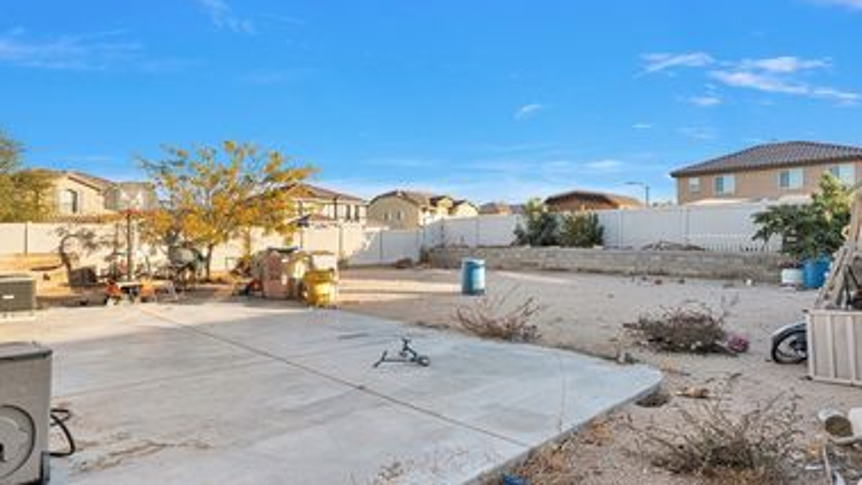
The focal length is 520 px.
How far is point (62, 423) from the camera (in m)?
3.26
